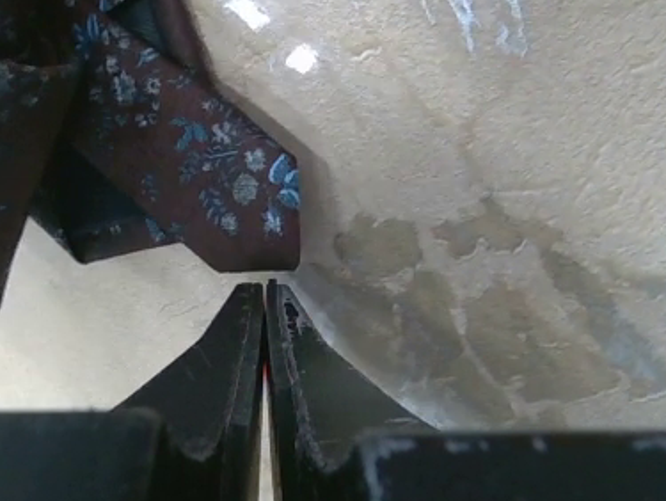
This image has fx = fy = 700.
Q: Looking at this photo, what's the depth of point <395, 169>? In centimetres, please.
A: ~14.7 cm
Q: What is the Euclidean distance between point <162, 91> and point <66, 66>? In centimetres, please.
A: ~2.1 cm
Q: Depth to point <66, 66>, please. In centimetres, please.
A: ~13.9 cm
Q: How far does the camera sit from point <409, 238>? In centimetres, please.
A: ~15.0 cm
